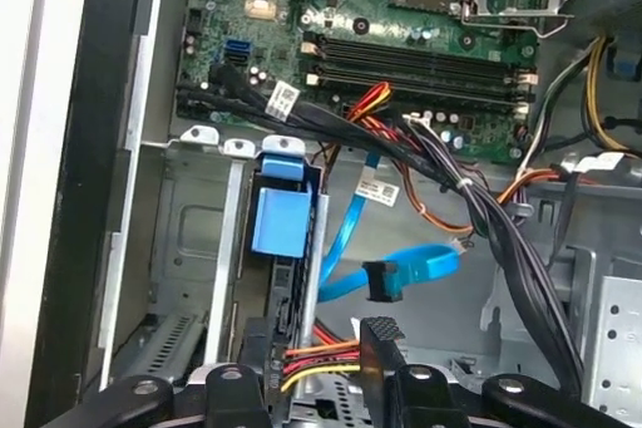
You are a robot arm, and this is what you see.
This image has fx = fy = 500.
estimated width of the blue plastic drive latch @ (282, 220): 2.1cm
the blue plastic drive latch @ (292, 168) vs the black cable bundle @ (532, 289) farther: the black cable bundle
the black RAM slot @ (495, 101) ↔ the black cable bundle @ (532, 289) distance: 12.4cm
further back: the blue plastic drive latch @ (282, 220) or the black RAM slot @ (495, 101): the black RAM slot
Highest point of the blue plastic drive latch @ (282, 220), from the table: 15.5cm
